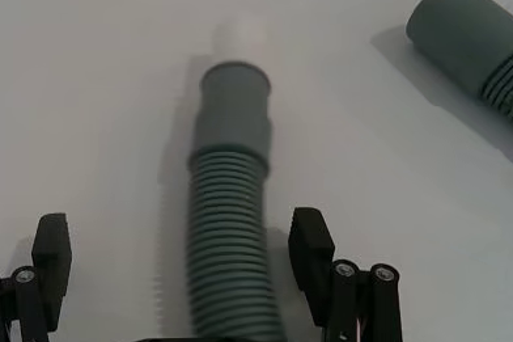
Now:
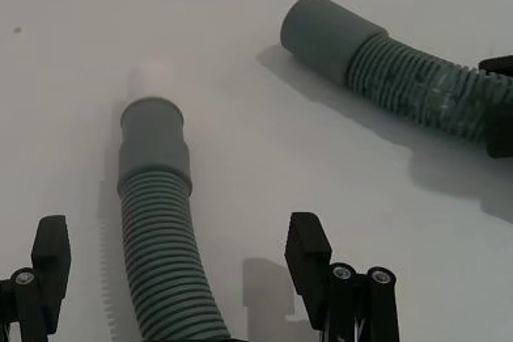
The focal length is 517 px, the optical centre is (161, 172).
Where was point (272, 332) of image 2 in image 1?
out of view
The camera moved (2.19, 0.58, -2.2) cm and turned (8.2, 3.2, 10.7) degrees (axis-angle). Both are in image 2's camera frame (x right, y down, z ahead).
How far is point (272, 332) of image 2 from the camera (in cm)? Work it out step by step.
Same point in image 1: out of view, so can't triangulate
Depth by eye ≈ 14.5 cm
